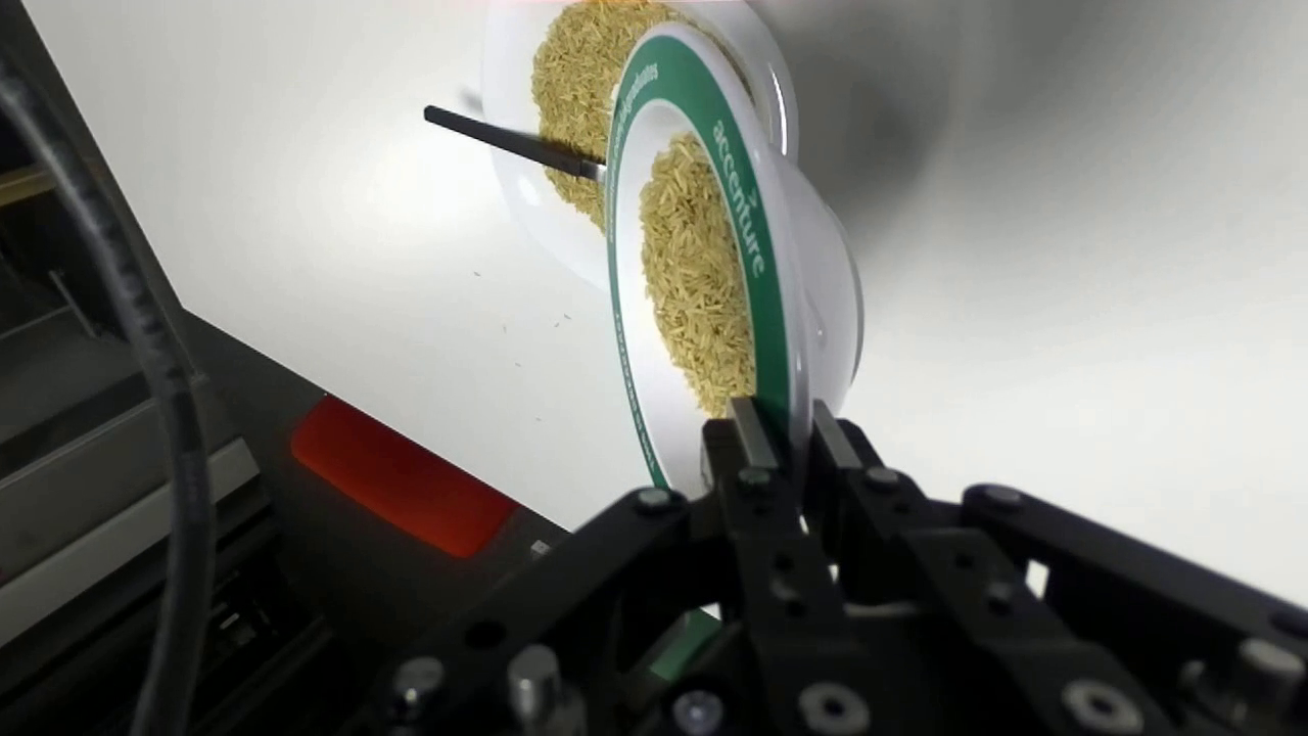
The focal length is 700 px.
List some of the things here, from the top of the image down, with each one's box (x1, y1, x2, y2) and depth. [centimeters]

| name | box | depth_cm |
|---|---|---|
| white plate | [481, 0, 798, 292] | 41.9 |
| black handled utensil | [424, 105, 605, 182] | 45.0 |
| red plastic object | [291, 397, 518, 558] | 103.1 |

